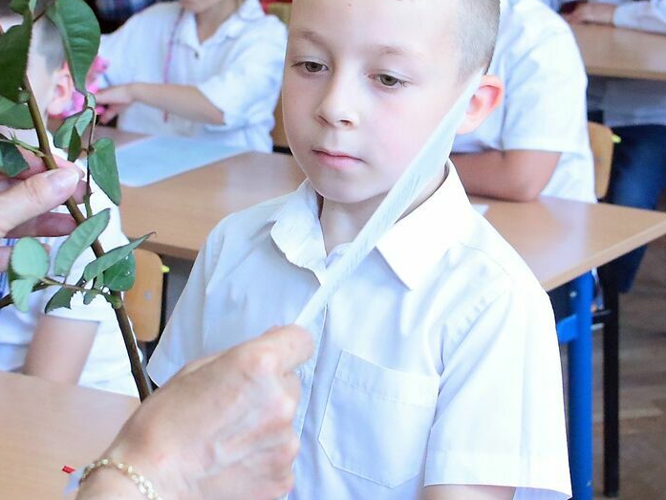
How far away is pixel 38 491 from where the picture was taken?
143 centimetres

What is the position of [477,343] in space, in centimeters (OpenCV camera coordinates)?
(13, 8, 122)

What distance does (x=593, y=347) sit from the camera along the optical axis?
376cm

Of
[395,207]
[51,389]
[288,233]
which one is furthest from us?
[51,389]

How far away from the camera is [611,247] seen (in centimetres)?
228

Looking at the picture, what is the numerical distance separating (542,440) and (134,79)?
2.54 meters

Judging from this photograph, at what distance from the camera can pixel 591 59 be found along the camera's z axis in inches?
137

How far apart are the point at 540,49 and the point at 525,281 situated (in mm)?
1494

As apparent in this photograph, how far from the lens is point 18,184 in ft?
3.90

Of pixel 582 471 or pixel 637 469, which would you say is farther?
pixel 637 469

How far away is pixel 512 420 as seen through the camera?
1.20 metres

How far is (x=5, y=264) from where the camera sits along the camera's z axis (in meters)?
1.20

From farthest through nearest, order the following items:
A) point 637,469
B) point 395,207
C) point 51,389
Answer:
point 637,469 > point 51,389 > point 395,207

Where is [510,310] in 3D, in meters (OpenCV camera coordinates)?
(0.16, 0.05, 1.22)

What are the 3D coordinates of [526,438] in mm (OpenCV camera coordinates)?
(168, 164, 1194)

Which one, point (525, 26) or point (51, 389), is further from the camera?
point (525, 26)

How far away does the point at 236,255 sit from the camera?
1.37 m

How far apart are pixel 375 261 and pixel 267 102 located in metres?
2.12

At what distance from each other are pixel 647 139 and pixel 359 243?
2.78 metres

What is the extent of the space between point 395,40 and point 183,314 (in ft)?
1.21

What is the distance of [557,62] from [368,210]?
1.46 meters

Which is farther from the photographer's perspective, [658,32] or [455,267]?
[658,32]

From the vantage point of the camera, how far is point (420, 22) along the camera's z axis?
1241 mm
